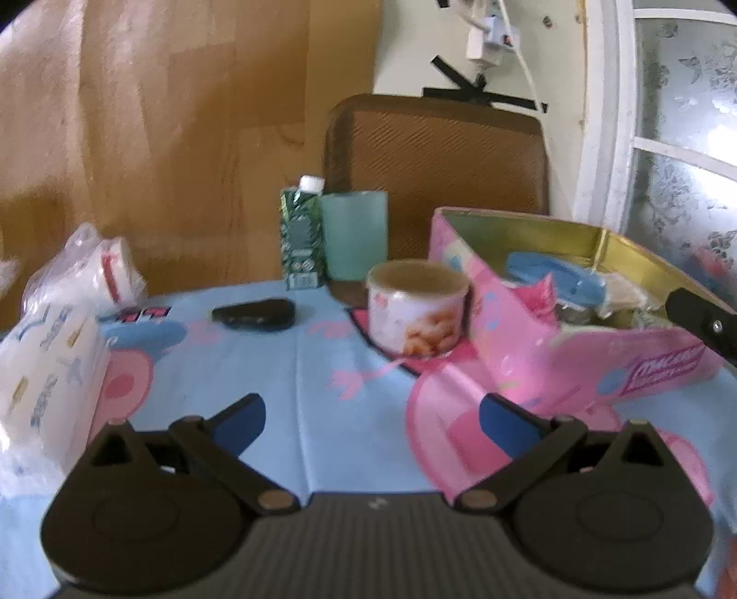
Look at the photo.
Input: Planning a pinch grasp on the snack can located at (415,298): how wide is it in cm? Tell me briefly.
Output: About 7.9cm, judging by the image.
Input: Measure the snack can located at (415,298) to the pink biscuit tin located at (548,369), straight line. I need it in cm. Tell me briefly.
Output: Close to 11.4cm.
